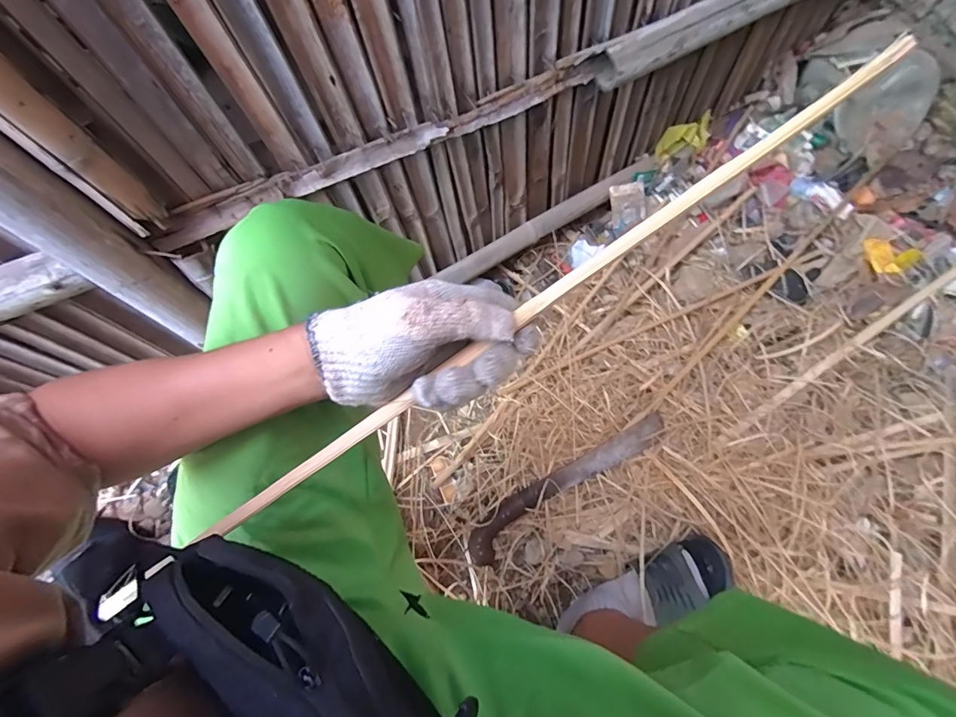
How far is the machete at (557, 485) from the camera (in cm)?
73.9
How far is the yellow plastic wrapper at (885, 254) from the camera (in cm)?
84.3
